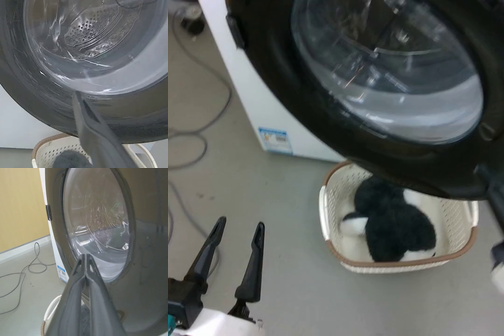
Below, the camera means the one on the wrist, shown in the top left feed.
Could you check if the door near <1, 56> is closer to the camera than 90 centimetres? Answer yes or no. yes
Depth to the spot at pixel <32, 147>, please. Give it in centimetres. Its depth is about 62.0 centimetres.
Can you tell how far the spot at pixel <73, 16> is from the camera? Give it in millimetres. Maybe 467 millimetres.
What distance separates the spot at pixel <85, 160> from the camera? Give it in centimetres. About 55.9 centimetres.
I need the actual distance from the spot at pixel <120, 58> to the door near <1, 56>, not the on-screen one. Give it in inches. I'd say 11.7 inches.
